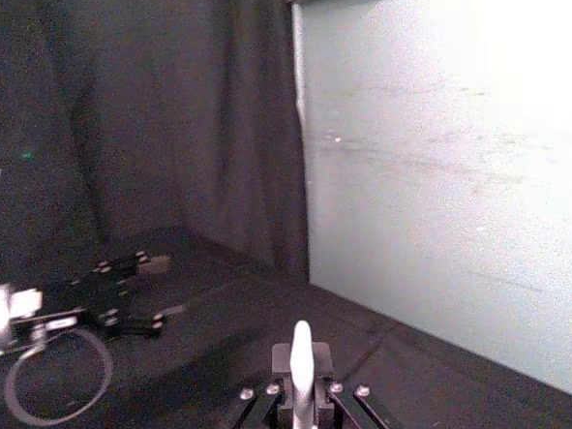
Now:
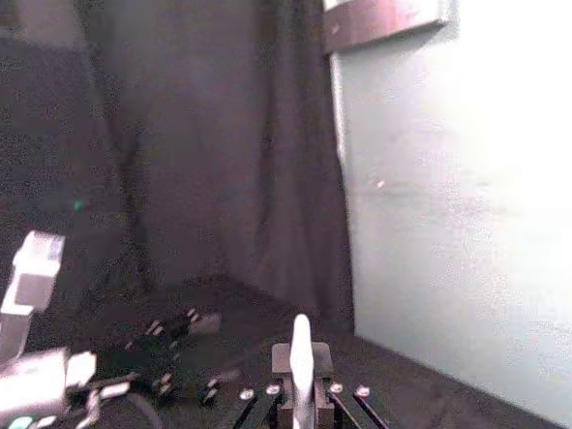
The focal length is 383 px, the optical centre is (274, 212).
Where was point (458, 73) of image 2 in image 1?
[415, 28]
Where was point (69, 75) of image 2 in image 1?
[6, 6]
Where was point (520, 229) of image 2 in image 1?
[462, 184]
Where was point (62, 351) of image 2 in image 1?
[5, 286]
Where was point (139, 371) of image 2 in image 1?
[86, 306]
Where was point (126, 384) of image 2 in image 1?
[72, 318]
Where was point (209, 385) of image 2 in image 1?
[155, 318]
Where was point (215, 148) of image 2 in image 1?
[171, 97]
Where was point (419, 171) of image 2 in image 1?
[374, 127]
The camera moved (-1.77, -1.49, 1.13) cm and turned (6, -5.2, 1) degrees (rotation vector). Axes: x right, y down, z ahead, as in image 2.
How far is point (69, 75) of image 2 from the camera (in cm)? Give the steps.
Same point in image 1: (6, 6)
Lens distortion: small
Corrected for the turn = (6, 6) rotated by (-6, 5.2, -1) degrees = (63, 69)
Shift in x = 63 - 69 = -6 px, too small to triangulate
Estimated depth ≈ 67.4 cm
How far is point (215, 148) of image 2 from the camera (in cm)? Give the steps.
Same point in image 1: (171, 97)
Lens distortion: small
Corrected for the turn = (171, 97) rotated by (-6, 5.2, -1) degrees = (208, 143)
Shift in x = 208 - 215 = -7 px, too small to triangulate
Estimated depth ≈ 83.0 cm
